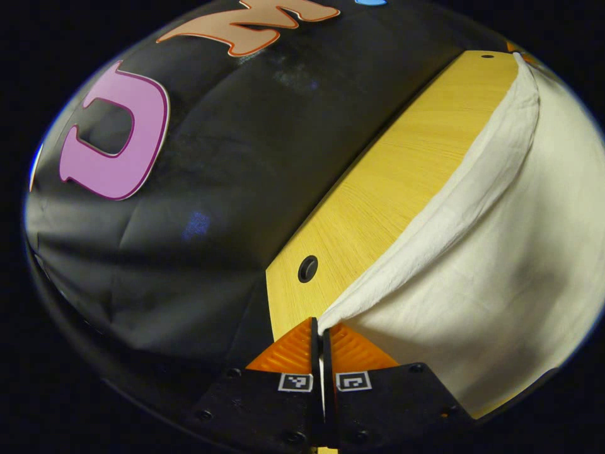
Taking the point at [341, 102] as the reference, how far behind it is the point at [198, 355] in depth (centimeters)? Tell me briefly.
11.9 cm behind.
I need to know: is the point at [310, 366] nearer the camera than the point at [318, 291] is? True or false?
true
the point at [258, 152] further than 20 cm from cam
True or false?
true
